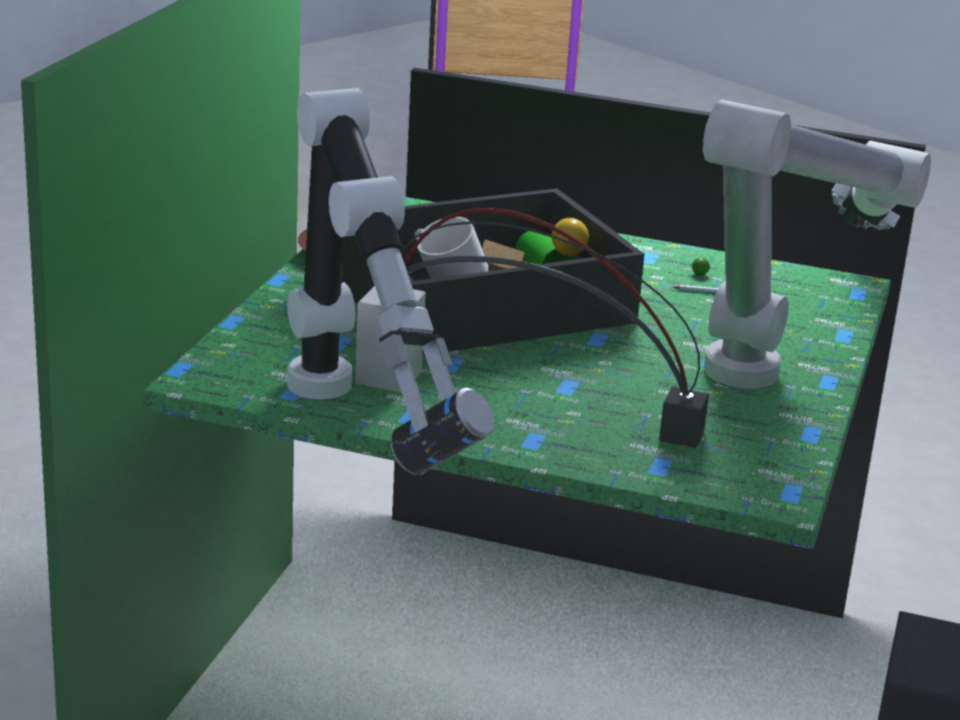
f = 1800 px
Need to know the nearer one: the spot at pixel (854, 432) or the can at (443, 432).
The can at (443, 432).
Does the ball at (700, 266) lie beyond 5 ft of the camera?
Yep.
Roughly how far is the ball at (700, 266) from the can at (443, 432) in the actual scene, in feet?
About 3.2 ft.
From where this photo was taken, how far away is the spot at pixel (725, 370), in feet?
About 8.8 ft.
Checking: how far is the spot at pixel (725, 370) from the spot at pixel (313, 348), in feet?
About 2.0 ft.
What's the distance to the spot at pixel (191, 109) from the camera position, in feet?
About 9.4 ft.
So how far away from us is the spot at pixel (920, 146) in this picture, in feet?
About 10.6 ft.
